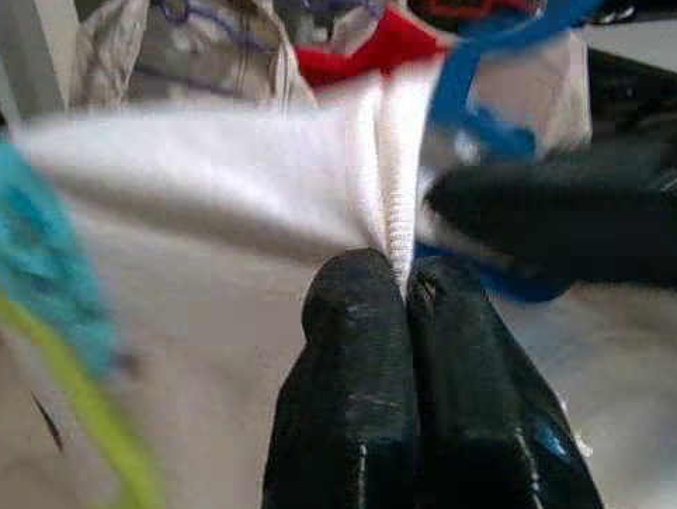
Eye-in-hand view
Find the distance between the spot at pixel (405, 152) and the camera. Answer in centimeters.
The depth is 10.6 cm.
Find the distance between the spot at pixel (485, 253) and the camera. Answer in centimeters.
The depth is 11.3 cm.
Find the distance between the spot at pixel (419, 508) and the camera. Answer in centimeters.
The depth is 6.3 cm.
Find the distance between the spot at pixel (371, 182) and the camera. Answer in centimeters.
The depth is 10.8 cm.
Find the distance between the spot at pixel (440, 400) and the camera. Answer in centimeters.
The depth is 6.3 cm.
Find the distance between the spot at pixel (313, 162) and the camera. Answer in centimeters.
The depth is 11.5 cm.
